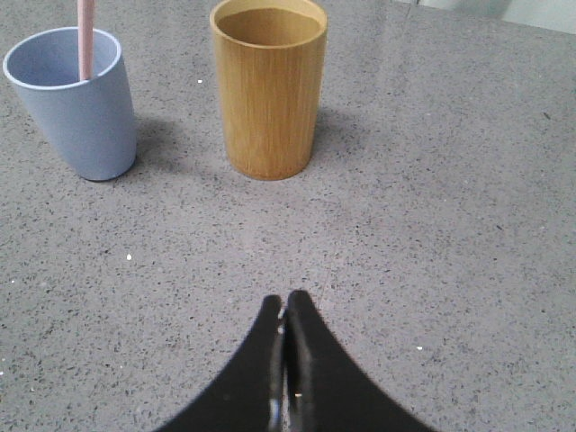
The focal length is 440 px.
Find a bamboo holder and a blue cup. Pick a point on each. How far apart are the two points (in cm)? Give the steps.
Bamboo holder: pixel (261, 121), depth ≈ 33.3 cm
Blue cup: pixel (85, 117), depth ≈ 31.6 cm
Offset in the image plane ≈ 12.4 cm
Depth offset = 33.3 − 31.6 = 1.7 cm
Distance = √(offset in the image plane² + depth offset²) = √(12.4² + 1.7²) = 12.5 cm
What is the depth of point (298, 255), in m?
0.34
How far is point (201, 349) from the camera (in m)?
0.29
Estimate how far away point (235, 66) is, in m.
0.30
